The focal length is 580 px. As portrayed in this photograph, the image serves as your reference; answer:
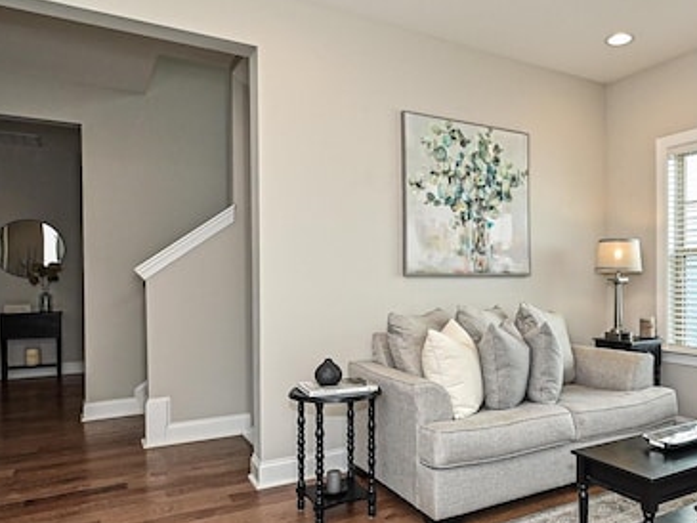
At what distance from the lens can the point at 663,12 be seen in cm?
341

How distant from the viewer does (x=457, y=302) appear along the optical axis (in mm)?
4090

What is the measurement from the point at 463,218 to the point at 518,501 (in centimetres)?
194

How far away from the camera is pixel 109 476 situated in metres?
3.83

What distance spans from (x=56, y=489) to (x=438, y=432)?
7.61 ft

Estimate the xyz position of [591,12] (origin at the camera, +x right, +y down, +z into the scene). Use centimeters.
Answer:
(152, -155, 350)

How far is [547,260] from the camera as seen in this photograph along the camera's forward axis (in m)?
4.42

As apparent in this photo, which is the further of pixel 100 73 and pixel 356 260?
pixel 100 73

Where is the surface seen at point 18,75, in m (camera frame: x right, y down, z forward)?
(-2.59, -1.48, 5.33)

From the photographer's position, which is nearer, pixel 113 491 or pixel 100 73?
pixel 113 491

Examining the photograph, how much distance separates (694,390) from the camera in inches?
153

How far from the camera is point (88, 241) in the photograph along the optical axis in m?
5.45

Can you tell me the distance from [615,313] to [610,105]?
1.79 meters

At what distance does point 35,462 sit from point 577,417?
138 inches

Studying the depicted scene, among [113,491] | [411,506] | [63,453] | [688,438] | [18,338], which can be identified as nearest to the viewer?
[688,438]

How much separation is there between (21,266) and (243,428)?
185 inches

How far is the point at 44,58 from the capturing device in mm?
4842

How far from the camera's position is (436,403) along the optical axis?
281cm

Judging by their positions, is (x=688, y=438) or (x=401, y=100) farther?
(x=401, y=100)

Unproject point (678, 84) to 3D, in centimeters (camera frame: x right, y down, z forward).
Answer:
(247, -132, 407)

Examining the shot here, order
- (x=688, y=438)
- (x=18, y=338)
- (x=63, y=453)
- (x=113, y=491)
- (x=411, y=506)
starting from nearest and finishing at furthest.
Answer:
(x=688, y=438) → (x=411, y=506) → (x=113, y=491) → (x=63, y=453) → (x=18, y=338)

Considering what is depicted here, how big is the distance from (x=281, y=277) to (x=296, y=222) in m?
0.34

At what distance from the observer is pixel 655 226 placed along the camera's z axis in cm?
422
